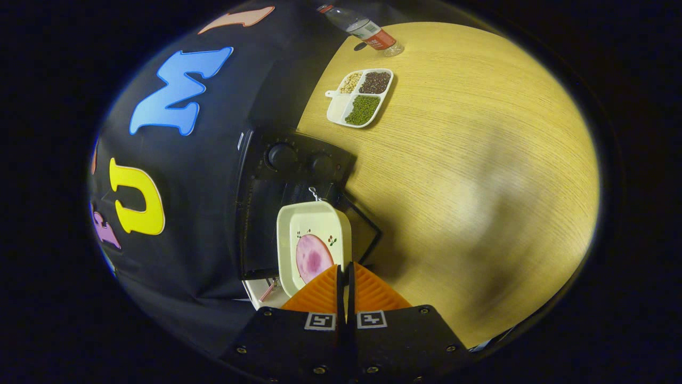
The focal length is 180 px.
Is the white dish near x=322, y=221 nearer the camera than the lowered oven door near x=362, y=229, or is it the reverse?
The white dish
